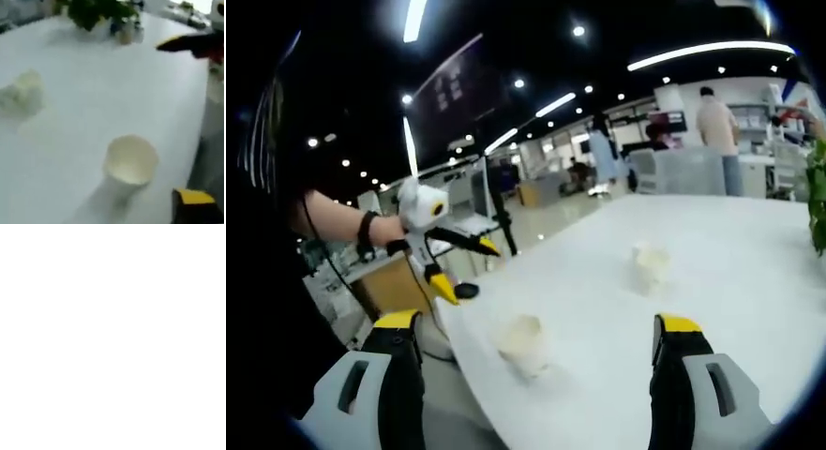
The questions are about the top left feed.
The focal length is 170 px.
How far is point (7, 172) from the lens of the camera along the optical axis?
258 mm

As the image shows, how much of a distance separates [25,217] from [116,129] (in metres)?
0.260

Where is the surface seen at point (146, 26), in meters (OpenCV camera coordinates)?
(0.287, -0.647, 1.161)

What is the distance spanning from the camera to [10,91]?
0.326 m

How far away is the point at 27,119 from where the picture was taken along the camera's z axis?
1.184 feet

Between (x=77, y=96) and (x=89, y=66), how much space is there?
0.171m

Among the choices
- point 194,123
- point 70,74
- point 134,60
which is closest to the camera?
point 194,123

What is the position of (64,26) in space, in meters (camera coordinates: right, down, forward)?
(-0.281, -0.558, 0.959)

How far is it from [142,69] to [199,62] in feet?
1.338

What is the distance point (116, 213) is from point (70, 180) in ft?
0.332

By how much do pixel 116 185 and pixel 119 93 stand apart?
1.010ft

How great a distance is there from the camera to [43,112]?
388mm

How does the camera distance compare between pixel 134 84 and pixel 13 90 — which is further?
pixel 134 84

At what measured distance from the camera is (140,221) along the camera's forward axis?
0.238 meters

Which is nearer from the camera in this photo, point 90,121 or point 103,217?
point 103,217

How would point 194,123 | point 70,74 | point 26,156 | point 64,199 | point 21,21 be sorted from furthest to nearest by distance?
point 21,21, point 70,74, point 194,123, point 26,156, point 64,199

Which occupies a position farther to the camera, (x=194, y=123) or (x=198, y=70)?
(x=198, y=70)

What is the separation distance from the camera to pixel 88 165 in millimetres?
304

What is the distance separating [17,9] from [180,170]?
9.800 feet

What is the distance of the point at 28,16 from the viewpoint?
2.233 m

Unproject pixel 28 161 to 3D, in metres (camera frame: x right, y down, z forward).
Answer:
(-0.159, 0.095, 0.286)

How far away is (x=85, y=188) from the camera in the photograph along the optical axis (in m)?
0.269

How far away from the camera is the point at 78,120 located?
1.253ft
